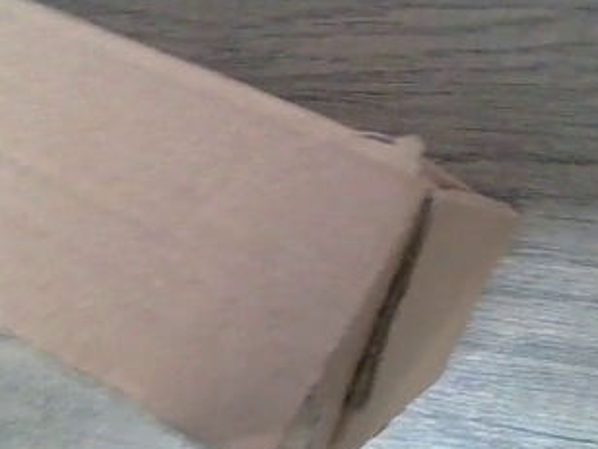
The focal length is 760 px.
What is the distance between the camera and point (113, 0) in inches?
9.41

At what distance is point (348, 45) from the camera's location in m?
0.210

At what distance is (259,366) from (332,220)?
22 mm

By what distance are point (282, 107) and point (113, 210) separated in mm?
29

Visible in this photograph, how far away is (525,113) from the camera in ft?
0.628

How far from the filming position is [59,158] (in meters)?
0.117

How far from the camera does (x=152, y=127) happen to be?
0.115 m

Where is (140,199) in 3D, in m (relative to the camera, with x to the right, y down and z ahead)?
(-0.023, -0.004, 0.111)

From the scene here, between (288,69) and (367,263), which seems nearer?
(367,263)

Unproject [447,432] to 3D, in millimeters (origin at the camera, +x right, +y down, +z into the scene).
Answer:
(40, 56, 198)

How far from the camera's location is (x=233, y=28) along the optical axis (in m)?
0.223

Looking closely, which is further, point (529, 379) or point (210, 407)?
point (529, 379)

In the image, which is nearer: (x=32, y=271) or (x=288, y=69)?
(x=32, y=271)

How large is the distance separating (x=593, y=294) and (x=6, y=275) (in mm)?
137

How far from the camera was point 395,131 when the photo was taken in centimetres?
20.4

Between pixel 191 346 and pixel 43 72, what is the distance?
0.054 meters

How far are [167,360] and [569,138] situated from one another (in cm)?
12.8

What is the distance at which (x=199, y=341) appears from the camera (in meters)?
0.100

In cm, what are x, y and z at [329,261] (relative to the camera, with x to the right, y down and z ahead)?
(0.4, 0.5, 10.0)

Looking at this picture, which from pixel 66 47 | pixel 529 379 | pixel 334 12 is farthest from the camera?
pixel 334 12

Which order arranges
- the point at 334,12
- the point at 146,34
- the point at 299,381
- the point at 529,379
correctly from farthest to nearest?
1. the point at 146,34
2. the point at 334,12
3. the point at 529,379
4. the point at 299,381

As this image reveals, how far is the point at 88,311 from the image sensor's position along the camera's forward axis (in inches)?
4.14

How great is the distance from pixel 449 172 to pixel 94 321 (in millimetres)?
119
